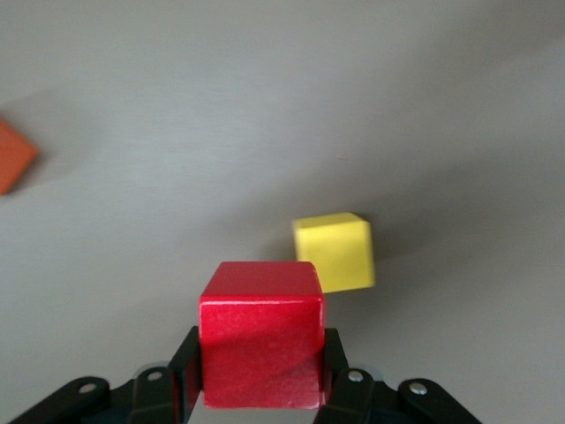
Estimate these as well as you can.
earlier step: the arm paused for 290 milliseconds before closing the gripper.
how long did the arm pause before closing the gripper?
it paused for 290 milliseconds.

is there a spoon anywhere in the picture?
no, there isn't one.

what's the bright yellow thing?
it's a yellow block shaped like a cube.

Please tell me whether the surface at column 395, row 55 or the red block seen at column 261, row 334 is farther from the camera.
the surface at column 395, row 55

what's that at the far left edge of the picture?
it's an orange block, partly cut off by the edge of the photo.

